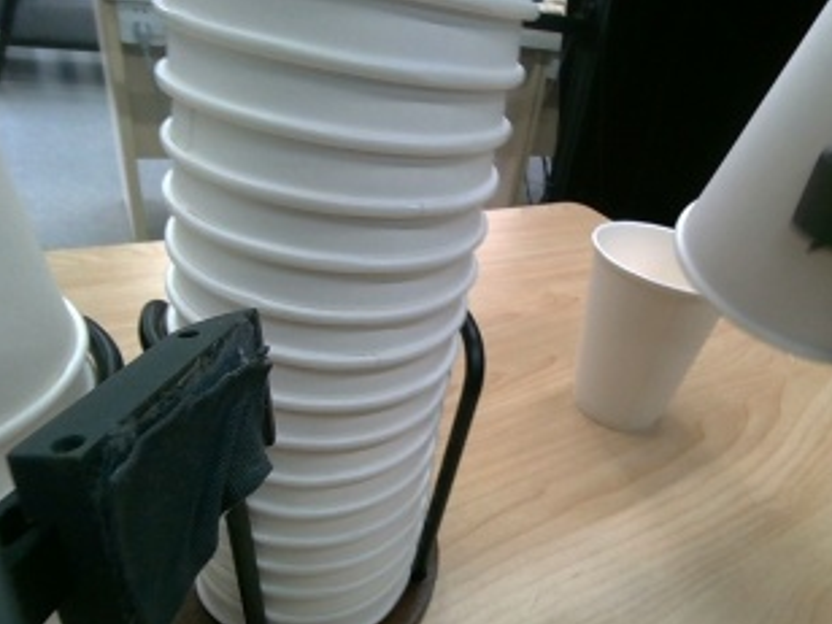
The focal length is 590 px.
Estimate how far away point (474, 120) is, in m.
0.134
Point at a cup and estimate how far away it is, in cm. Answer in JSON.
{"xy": [649, 322], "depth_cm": 31.8}
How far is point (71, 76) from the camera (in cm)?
296.1
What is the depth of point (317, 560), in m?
0.185
